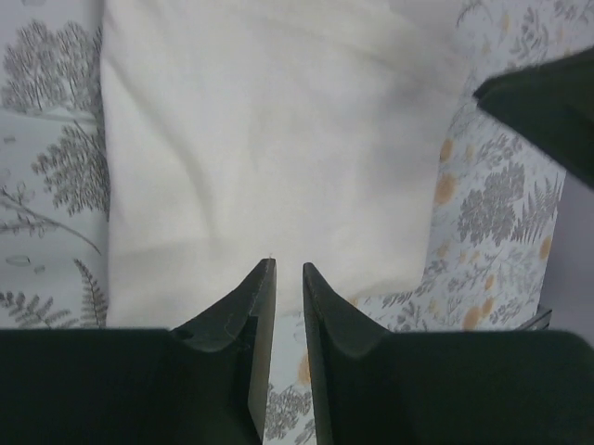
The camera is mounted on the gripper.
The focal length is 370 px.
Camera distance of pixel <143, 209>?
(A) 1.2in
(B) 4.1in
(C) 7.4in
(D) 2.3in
(C)
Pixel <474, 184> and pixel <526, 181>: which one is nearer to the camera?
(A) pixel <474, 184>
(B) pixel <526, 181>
(A)
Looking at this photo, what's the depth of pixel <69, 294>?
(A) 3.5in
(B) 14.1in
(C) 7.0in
(C)
